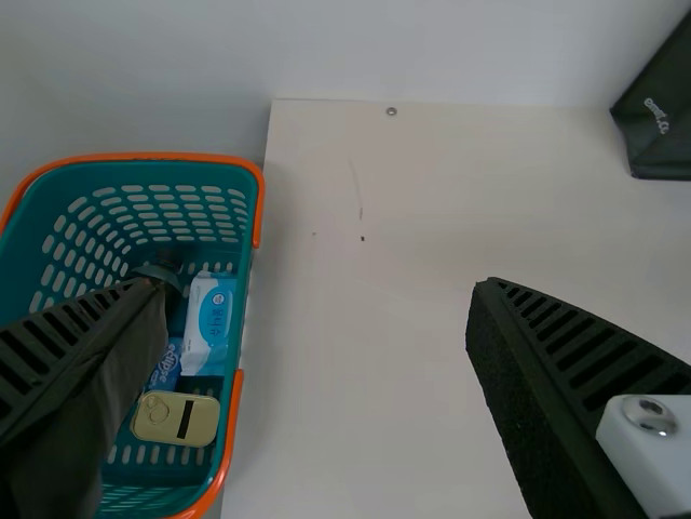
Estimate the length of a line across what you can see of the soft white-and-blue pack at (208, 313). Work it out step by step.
Actual size ≈ 13.8 cm
Edge pixels: (201, 375), (214, 272)
Size in the image = √((214 - 201)² + (375 - 272)²) = 104 px
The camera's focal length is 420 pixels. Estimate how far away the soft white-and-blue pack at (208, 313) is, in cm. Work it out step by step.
Distance = focal length · actual size / size in the image = 420 · 13.8 / 104 = 55.7 cm
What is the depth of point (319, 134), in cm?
57.1
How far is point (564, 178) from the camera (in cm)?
54.3
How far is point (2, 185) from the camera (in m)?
0.60
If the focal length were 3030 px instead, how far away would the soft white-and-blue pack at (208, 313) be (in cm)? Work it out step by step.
Distance = focal length · actual size / size in the image = 3030 · 13.8 / 104 = 402.1 cm
